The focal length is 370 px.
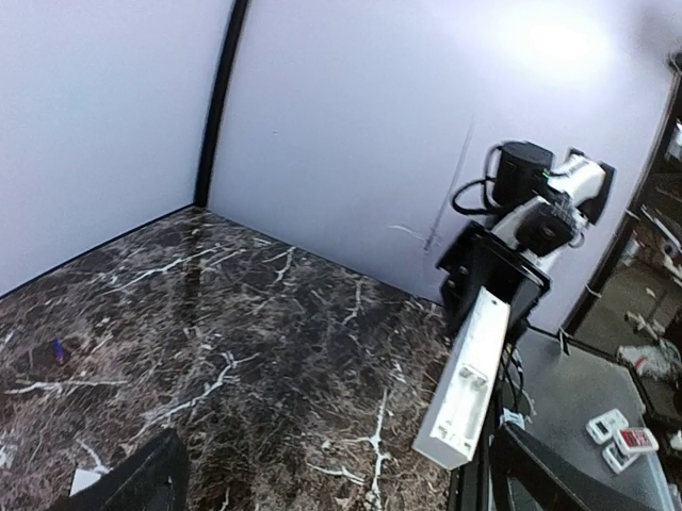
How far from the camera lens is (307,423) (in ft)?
1.414

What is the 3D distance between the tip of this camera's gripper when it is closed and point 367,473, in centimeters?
35.8

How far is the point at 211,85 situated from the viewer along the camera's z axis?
807 mm

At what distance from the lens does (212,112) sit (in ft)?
2.786

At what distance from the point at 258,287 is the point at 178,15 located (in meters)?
0.583

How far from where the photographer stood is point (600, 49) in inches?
21.09

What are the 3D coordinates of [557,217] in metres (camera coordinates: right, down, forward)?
(0.164, -0.029, 0.231)

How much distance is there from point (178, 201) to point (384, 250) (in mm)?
534

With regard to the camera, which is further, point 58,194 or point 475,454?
point 58,194

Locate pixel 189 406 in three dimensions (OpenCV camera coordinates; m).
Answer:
(-0.175, 0.182, 0.399)

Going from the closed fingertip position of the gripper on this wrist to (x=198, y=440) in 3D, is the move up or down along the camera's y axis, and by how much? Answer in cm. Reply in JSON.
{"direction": "down", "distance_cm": 15.4}

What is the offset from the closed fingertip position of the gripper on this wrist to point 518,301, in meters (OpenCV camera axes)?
(0.153, -0.017, 0.185)

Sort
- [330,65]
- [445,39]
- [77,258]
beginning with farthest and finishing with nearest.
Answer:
[330,65] → [445,39] → [77,258]

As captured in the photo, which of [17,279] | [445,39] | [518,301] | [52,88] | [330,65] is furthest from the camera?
[330,65]

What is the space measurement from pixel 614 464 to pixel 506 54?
2.640 ft

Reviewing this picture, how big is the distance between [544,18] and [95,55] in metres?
0.856

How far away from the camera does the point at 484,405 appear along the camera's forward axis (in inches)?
7.83

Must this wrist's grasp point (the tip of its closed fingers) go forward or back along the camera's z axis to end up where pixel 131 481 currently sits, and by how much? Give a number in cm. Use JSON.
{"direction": "back", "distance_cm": 3.0}

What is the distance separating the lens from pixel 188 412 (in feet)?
1.282

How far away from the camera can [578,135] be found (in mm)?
623

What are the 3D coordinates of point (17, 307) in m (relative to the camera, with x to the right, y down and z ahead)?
(-0.486, 0.077, 0.415)

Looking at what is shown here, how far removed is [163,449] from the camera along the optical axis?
0.258ft

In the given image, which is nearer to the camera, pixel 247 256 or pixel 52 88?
pixel 52 88

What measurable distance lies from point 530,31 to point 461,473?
80.7 centimetres

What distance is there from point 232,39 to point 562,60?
0.754m

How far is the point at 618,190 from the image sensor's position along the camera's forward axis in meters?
0.626
